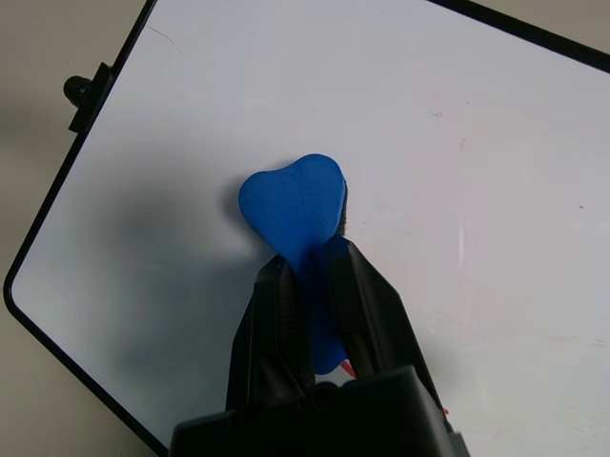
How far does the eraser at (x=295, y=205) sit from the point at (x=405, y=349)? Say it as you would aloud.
Six centimetres.
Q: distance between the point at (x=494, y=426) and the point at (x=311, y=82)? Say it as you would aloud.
Fifteen centimetres.
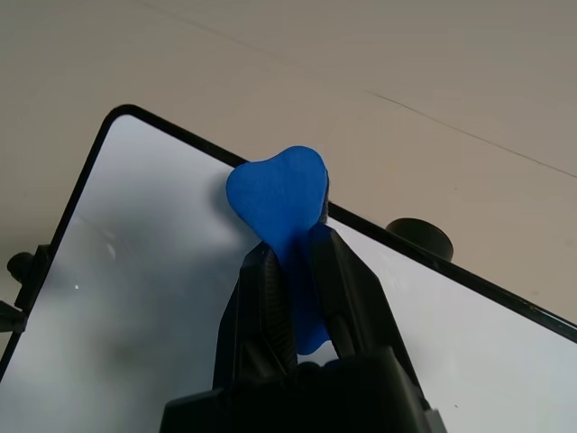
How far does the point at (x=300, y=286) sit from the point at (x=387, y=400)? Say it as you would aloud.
Seven centimetres.
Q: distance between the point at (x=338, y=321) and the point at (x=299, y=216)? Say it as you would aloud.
Five centimetres.
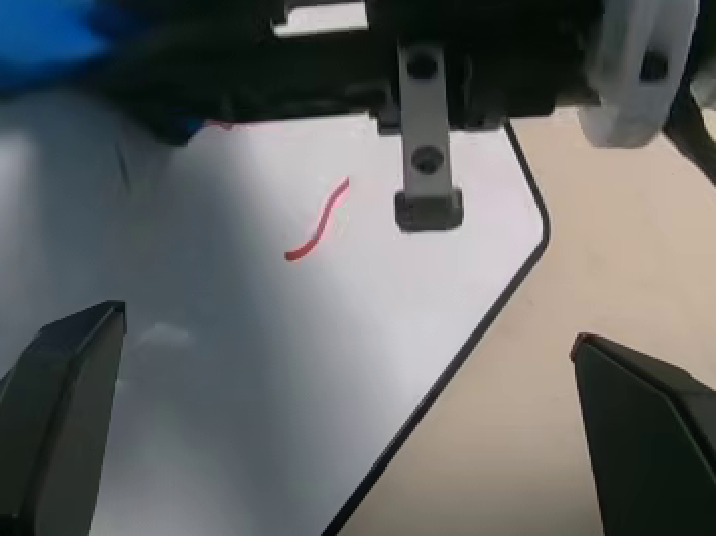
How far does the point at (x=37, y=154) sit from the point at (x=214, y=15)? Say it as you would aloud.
Six centimetres.
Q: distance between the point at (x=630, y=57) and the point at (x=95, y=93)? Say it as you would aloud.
Fourteen centimetres.
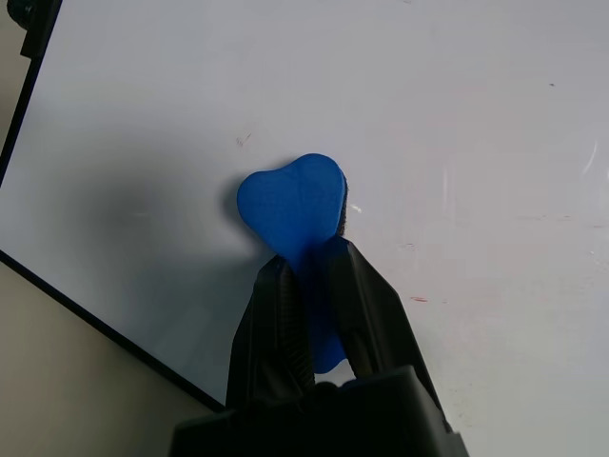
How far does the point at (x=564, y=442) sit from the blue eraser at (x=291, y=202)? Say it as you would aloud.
Thirteen centimetres.
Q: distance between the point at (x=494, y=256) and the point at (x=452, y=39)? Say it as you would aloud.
Eight centimetres.
